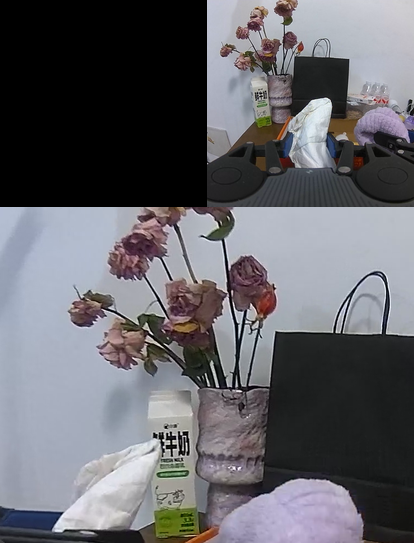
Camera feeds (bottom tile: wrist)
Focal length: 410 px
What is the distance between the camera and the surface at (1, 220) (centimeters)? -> 127.9 cm
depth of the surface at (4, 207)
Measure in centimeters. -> 128.5 cm
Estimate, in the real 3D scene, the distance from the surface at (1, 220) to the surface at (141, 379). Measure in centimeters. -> 95.7 cm
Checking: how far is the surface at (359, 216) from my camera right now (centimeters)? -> 62.7 cm
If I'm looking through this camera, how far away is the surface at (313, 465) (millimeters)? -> 547 mm
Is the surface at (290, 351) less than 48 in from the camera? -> yes
